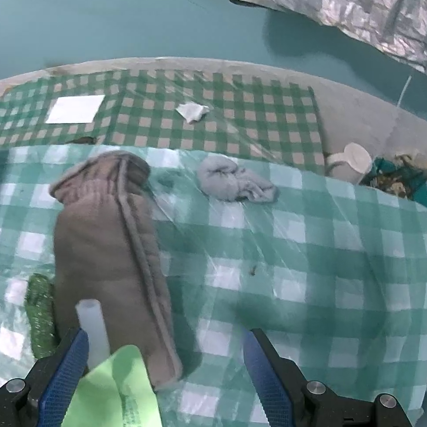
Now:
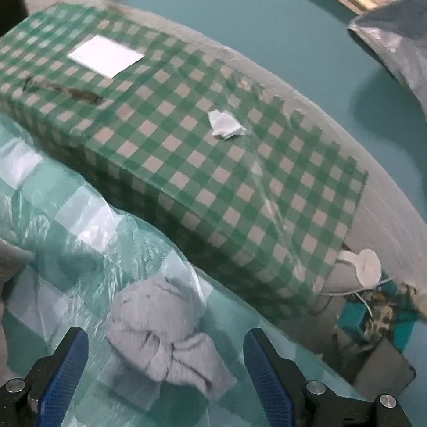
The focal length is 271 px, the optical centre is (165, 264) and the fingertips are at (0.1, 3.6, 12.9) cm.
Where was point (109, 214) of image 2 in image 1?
[170, 151]
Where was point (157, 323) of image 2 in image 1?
[222, 163]
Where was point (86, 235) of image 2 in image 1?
[165, 163]
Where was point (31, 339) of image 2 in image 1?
[162, 225]
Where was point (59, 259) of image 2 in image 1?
[158, 179]
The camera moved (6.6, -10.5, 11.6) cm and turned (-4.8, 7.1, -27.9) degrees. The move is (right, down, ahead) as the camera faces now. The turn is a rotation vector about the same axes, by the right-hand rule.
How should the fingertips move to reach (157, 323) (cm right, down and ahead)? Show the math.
In image 1: (222, 163)
Lens distortion: small
Corrected for the turn = (222, 163) rotated by (4.8, -7.1, 27.9) degrees = (236, 172)
Parallax in y = 172 - 323 = -151 px
Pixels from centre = 172 - 264 = -92 px
Depth = (focal length * move down - pixels from centre * move ahead) / parallax = (271 * (-10.5) - (-92) * 11.6) / (-151) = (-2845.5 - (-1067.2)) / (-151) = -1778.3 / (-151) = 11.8 cm
Right of the camera = (x - centre x) * depth / focal length = (157 - 165) * 11.8 / 271 = -0.3 cm
Down from the camera = (y - centre y) * depth / focal length = (323 - 264) * 11.8 / 271 = 2.6 cm
From the fingertips = (right, down, depth) - fingertips = (-0.3, 2.6, 11.8) - (0.1, 3.6, 12.9) = (-0.4, -1.0, -1.1) cm
Between the fingers? maybe
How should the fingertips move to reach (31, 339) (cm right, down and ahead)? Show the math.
In image 1: (162, 225)
Lens distortion: large, but it has little effect on this depth
Corrected for the turn = (162, 225) rotated by (4.8, -7.1, 27.9) degrees = (154, 197)
Parallax in y = 197 - 339 = -142 px
Pixels from centre = 197 - 264 = -67 px
Depth = (focal length * move down - pixels from centre * move ahead) / parallax = (271 * (-10.5) - (-67) * 11.6) / (-142) = (-2845.5 - (-777.2)) / (-142) = -2068.3 / (-142) = 14.6 cm
Right of the camera: about -8.1 cm
Down from the camera: about 4.6 cm
From the fingertips = (right, down, depth) - fingertips = (-8.1, 4.6, 14.6) - (0.1, 3.6, 12.9) = (-8.2, 1.0, 1.7) cm
Between the fingers? no
